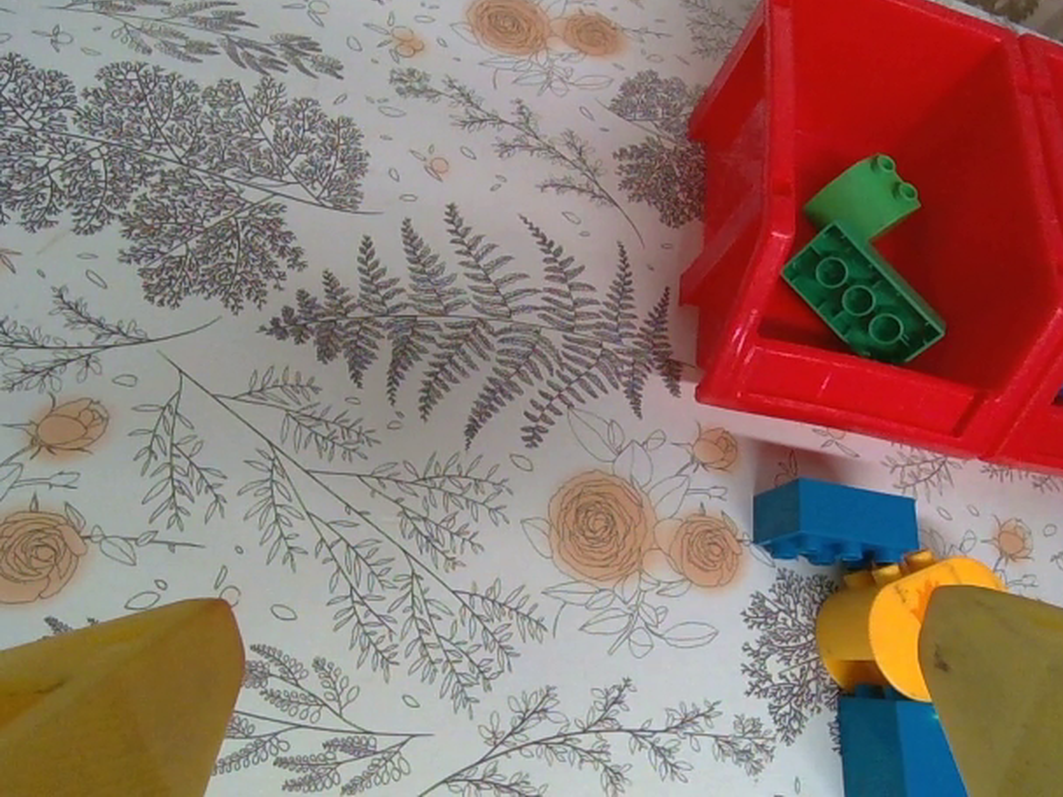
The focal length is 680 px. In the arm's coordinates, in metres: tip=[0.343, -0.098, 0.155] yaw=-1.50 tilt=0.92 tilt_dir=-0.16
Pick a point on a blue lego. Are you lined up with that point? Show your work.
Blue lego: pixel (818, 521)
Spot straight below the gripper: (451, 663)
Gap right in the picture ≈ 0.117 m
Gap up in the picture ≈ 0.044 m
Picture right, in the arm's axes = (cos(yaw), sin(yaw)) = (cos(-1.50), sin(-1.50)) = (0.071, -0.997)
Picture up, in the arm's axes = (-sin(yaw), cos(yaw)) = (0.997, 0.071)
Move = gap right × picture right + gap up × picture up = 0.117 × (0.071, -0.997) + 0.044 × (0.997, 0.071) = (0.052, -0.114) m
Goal = tip + move = (0.343, -0.098) + (0.052, -0.114) = (0.395, -0.212) m
Length of the move = √(0.052² + (-0.114)²) = 0.125 m
Lined up (within 0.02 m)? 0.125 ≥ 0.02, so no
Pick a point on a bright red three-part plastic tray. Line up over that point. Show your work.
Bright red three-part plastic tray: pixel (850, 69)
Spot straight below the gripper: (451, 663)
Gap right in the picture ≈ 0.155 m
Gap up in the picture ≈ 0.243 m
Picture right, in the arm's axes = (cos(yaw), sin(yaw)) = (cos(-1.50), sin(-1.50)) = (0.071, -0.997)
Picture up, in the arm's axes = (-sin(yaw), cos(yaw)) = (0.997, 0.071)
Move = gap right × picture right + gap up × picture up = 0.155 × (0.071, -0.997) + 0.243 × (0.997, 0.071) = (0.253, -0.137) m
Goal = tip + move = (0.343, -0.098) + (0.253, -0.137) = (0.596, -0.235) m
Length of the move = √(0.253² + (-0.137)²) = 0.288 m
Lined up before the move (within 0.02 m)? 0.288 ≥ 0.02, so no
